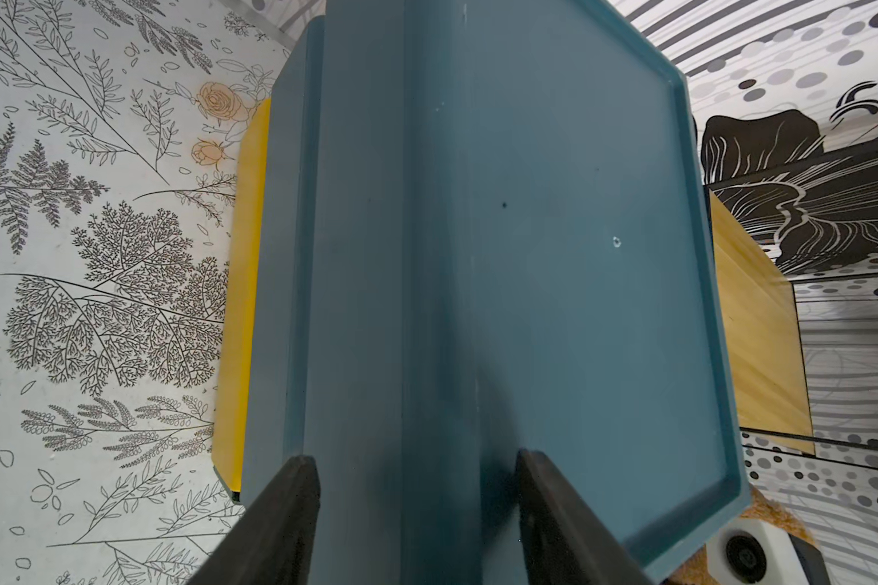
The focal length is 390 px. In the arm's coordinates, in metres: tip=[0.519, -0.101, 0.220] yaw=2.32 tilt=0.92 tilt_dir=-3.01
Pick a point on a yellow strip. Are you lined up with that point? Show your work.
Yellow strip: at (229, 421)
Spot straight below the gripper: (409, 467)
Gap right in the image ≈ -0.007 m
Gap up in the image ≈ -0.008 m (as if seen from straight overhead; perspective puts the point's pixel above the landing spot)
Image right, in the arm's axes = (cos(yaw), sin(yaw)) = (cos(2.32), sin(2.32)) = (-0.681, 0.732)
Image up, in the arm's axes = (-sin(yaw), cos(yaw)) = (-0.732, -0.681)
Move = gap right × image right + gap up × image up = -0.007 × (-0.681, 0.732) + (-0.008) × (-0.732, -0.681) = (0.011, 0.000) m
Goal = tip + move = (0.519, -0.101) + (0.011, 0.000) = (0.530, -0.101) m
Distance to move = √(0.011² + 0.000²) = 0.011 m
Lined up (within 0.02 m)? 0.011 < 0.02, so yes
